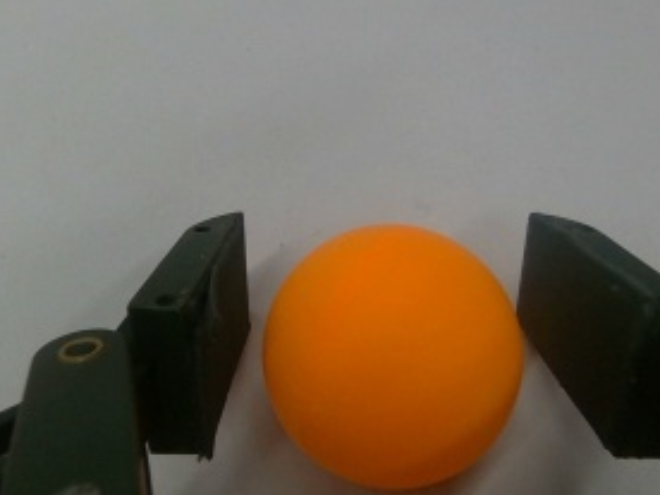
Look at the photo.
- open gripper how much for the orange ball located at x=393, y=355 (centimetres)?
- around 3.8 centimeters
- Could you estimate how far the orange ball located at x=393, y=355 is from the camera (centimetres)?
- around 7.0 centimeters
